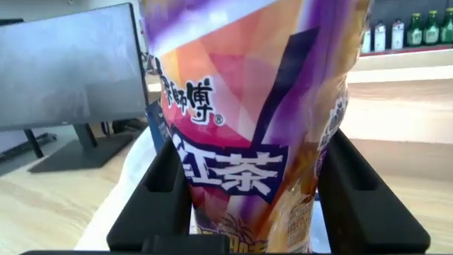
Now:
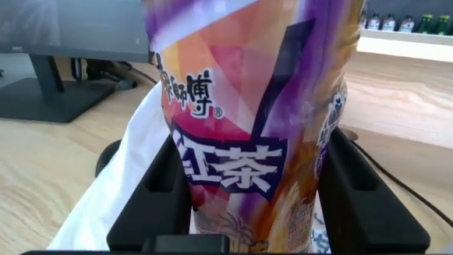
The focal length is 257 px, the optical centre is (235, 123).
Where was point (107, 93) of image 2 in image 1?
[128, 141]
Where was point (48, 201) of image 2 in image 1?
[85, 217]
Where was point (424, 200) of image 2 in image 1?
hidden
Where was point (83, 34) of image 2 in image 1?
[103, 105]
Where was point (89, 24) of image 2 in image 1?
[105, 98]
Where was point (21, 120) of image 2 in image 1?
[71, 170]
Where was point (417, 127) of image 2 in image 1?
[351, 128]
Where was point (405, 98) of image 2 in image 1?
hidden
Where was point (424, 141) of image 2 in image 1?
[360, 138]
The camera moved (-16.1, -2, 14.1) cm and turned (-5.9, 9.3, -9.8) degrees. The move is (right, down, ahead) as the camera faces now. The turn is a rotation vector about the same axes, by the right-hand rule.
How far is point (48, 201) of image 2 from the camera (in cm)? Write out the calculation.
Match in image 1: (85, 217)
Lens distortion: small
With the camera's turn undone = (85, 217) rotated by (5.9, -9.3, 9.8) degrees = (15, 165)
Parallax in y = 165 − 201 = -36 px
Pixels from centre = 165 − 123 = 42 px
Depth = (focal length × move down − pixels from centre × move ahead) ÷ parallax = (257 × (-2) − 42 × 14.1) ÷ (-36) = (-514 − 592.2) ÷ (-36) = -1106.2 ÷ (-36) = 30.7 cm
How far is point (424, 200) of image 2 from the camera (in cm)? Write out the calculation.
Match in image 1: hidden, so can't triangulate
Estimated depth ≈ 32.2 cm
